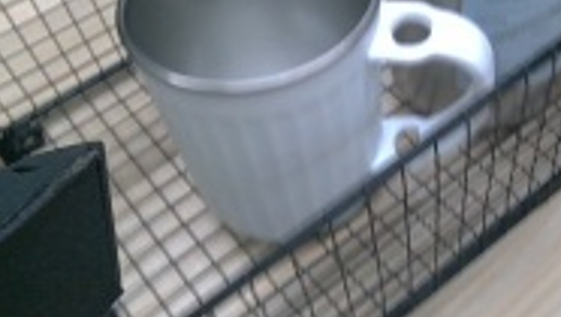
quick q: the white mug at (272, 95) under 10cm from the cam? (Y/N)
N
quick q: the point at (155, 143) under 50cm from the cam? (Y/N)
Y
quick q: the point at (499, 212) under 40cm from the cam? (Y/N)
Y
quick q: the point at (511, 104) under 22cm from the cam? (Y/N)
N
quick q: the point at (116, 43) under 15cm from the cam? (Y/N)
N
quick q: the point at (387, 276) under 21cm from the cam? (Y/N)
N
